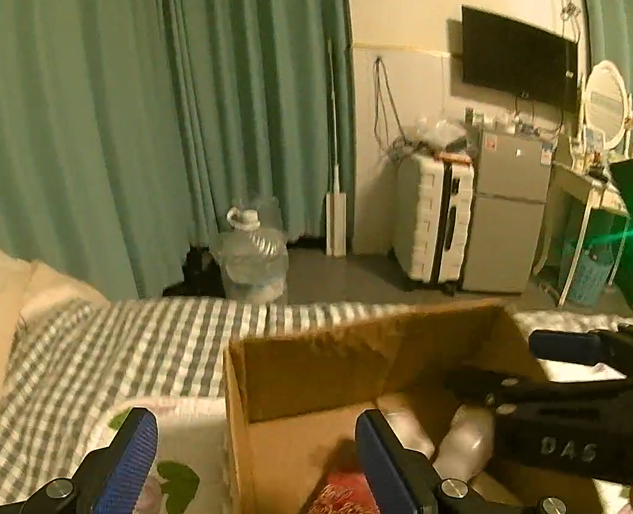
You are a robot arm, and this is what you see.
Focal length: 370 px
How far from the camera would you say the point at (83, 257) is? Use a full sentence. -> The point at (83, 257) sits 99 centimetres from the camera.
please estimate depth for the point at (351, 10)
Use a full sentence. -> The estimated depth of the point at (351, 10) from the camera is 156 centimetres.
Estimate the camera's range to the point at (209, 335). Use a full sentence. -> The point at (209, 335) is at a depth of 36 centimetres.
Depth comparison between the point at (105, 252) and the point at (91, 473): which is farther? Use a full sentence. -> Of the point at (105, 252) and the point at (91, 473), the more remote from the camera is the point at (105, 252).
